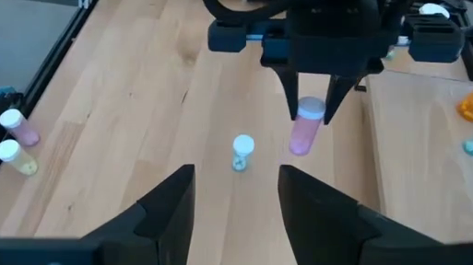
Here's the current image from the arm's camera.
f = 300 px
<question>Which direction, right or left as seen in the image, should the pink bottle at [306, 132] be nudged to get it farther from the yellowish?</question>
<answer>right</answer>
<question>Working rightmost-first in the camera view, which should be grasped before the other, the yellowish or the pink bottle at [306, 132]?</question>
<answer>the pink bottle</answer>
